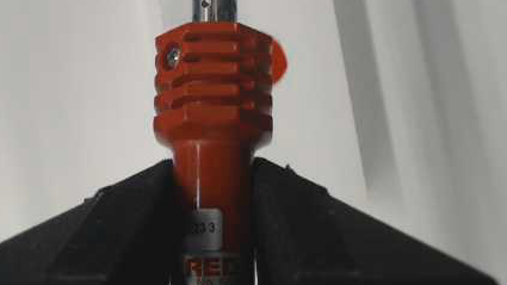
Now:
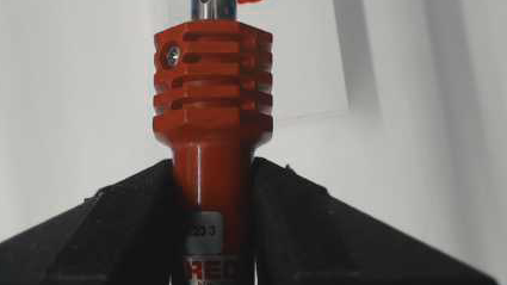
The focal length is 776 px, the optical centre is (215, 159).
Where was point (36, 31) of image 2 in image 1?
[43, 115]
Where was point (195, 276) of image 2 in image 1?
moved
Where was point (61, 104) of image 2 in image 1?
[70, 190]
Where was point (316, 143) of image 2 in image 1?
hidden
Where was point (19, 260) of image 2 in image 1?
on the gripper
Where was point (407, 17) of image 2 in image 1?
[428, 91]
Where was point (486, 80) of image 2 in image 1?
out of view
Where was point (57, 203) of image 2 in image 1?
out of view
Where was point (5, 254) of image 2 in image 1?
on the gripper
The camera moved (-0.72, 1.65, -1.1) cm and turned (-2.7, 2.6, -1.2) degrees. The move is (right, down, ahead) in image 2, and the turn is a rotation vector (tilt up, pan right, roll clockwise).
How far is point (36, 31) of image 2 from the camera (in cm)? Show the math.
Match in image 1: (43, 115)
Lens distortion: small
Corrected for the turn = (43, 115) rotated by (2.7, -2.6, 1.2) degrees = (6, 73)
Disparity in y = 73 - 31 = 42 px
Pixels from centre = 73 - 159 = -86 px
Depth = (focal length * move down - pixels from centre * move ahead) / disparity = (776 * 1.65 - (-86) * (-1.1)) / 42 = (1280.4 - 94.6) / 42 = 1185.8 / 42 = 28.2 cm
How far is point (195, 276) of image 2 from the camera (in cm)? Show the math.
Match in image 1: it moved, so can't triangulate
Depth ~ 14.5 cm
